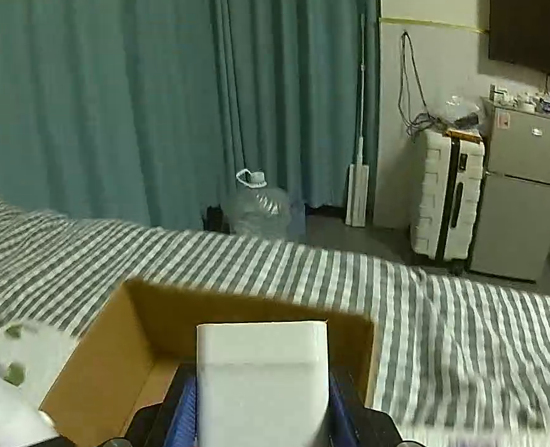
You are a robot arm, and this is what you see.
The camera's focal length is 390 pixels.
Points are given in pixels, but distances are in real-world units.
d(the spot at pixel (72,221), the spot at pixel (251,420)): 0.74 m
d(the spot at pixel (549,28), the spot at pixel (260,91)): 1.63 m
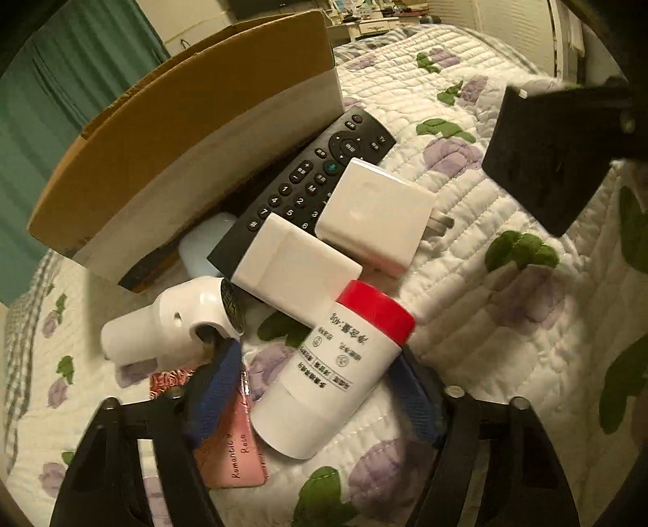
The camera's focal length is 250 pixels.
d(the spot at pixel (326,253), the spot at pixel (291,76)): 0.10 m
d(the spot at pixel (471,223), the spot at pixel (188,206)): 0.16 m
